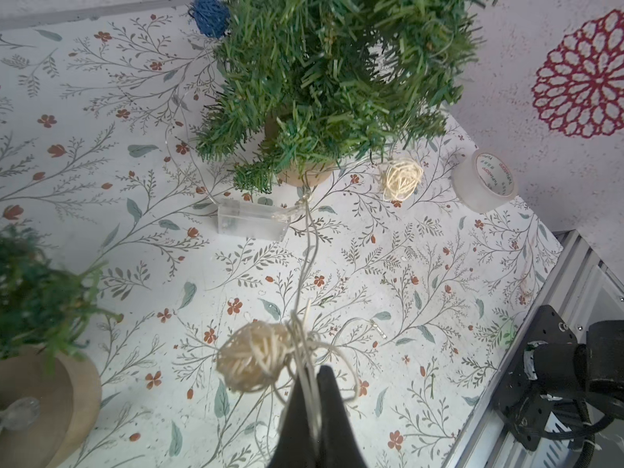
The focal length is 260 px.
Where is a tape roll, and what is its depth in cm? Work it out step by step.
Position in the image: (478, 184)
Edges: (469, 156), (496, 207)
Apparent span = √((496 - 469)² + (207 - 156)²) = 58 px
Physical span ≈ 9.3 cm
Depth = focal length · physical span / apparent span = 260 · 9.3 / 58 = 41.7 cm
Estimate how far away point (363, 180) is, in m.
0.403
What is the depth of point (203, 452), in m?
0.240
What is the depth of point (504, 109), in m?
0.530
